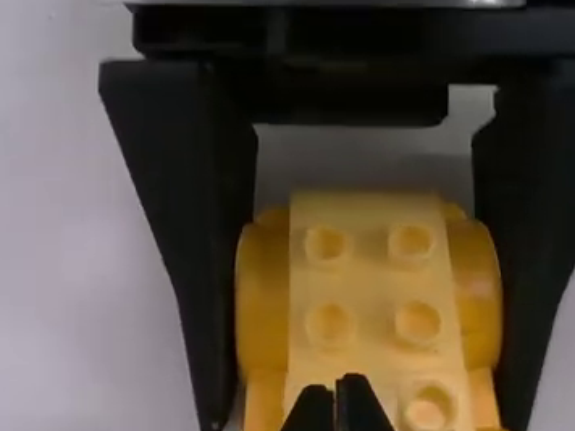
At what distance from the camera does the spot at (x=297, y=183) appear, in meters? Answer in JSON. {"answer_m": 0.184}
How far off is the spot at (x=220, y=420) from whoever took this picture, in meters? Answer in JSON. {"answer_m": 0.134}
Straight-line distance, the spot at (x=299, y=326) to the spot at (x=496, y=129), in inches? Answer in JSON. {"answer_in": 2.4}
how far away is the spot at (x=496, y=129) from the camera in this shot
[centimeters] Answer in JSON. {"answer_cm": 13.4}
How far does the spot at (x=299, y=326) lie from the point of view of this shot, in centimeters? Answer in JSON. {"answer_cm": 11.6}
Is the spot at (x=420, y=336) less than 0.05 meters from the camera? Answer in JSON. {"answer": false}
